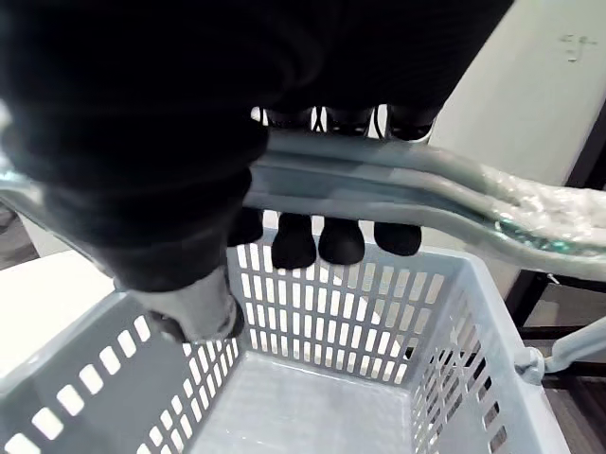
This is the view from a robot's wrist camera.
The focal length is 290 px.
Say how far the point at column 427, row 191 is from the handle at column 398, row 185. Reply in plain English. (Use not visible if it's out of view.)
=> My estimate is 0.010 m.
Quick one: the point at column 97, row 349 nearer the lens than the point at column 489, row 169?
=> No.
